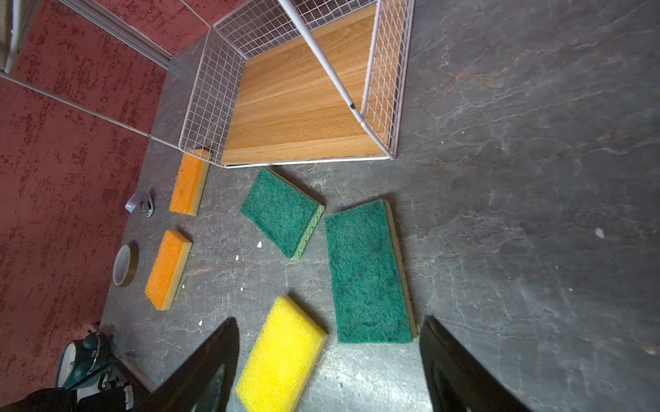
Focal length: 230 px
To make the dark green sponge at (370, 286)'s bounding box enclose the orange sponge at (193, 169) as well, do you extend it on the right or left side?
left

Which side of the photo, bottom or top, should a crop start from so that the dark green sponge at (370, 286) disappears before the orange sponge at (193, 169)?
bottom

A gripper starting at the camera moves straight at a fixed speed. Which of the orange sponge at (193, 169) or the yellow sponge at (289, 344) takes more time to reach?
the orange sponge

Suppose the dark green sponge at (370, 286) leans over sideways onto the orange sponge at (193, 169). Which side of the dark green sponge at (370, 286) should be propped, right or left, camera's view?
left

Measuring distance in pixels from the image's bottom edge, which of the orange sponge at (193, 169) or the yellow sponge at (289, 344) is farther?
the orange sponge

